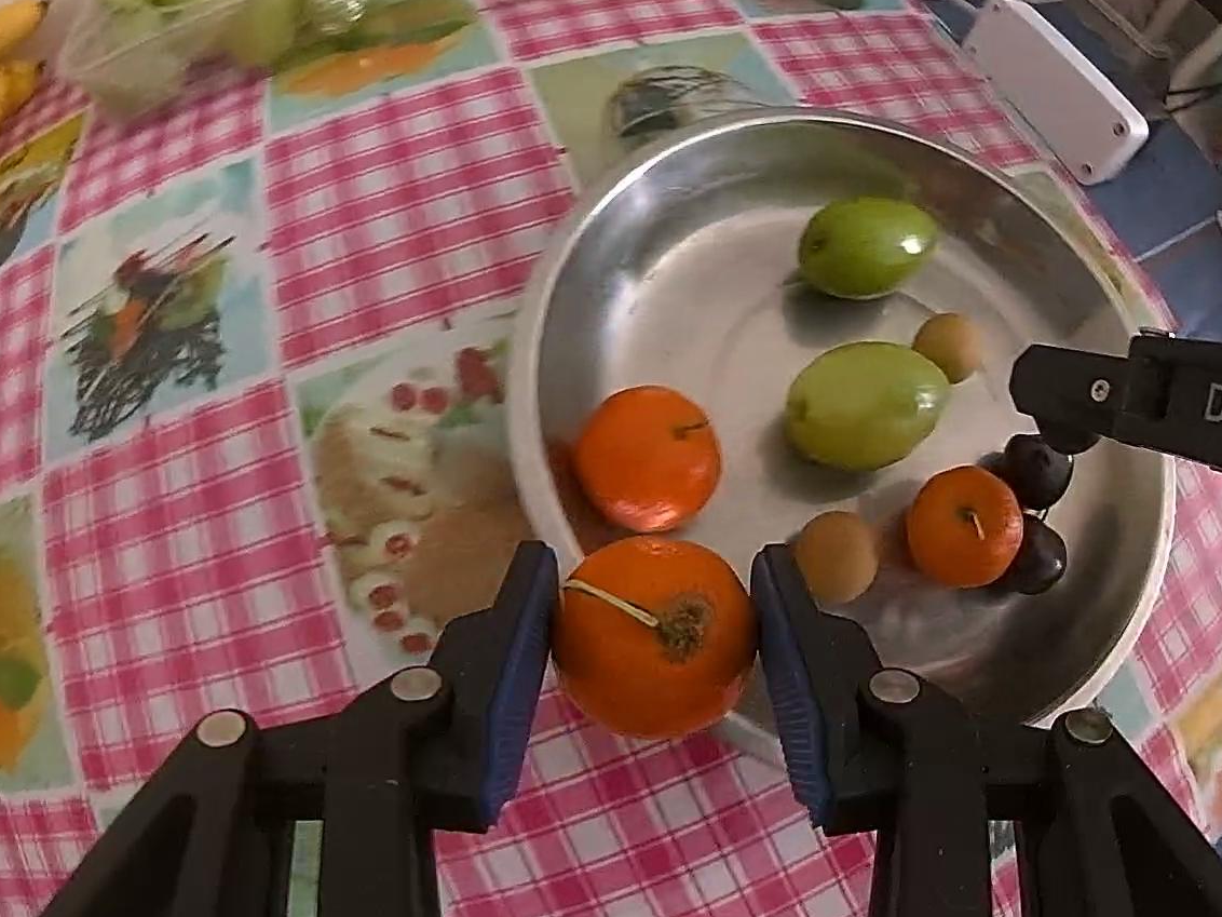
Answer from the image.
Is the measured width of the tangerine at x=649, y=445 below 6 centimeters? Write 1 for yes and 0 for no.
1
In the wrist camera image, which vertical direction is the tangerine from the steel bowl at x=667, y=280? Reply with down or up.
Down.
